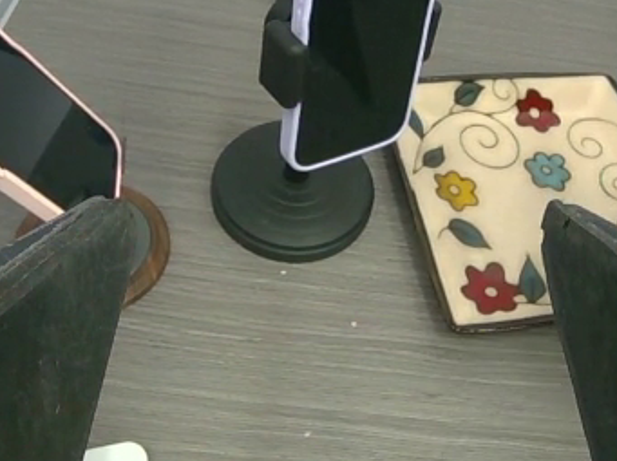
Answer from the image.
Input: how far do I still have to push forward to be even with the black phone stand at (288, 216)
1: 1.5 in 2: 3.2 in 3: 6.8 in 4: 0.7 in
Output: 3
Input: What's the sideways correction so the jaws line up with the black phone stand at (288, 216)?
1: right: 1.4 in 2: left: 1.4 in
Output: 2
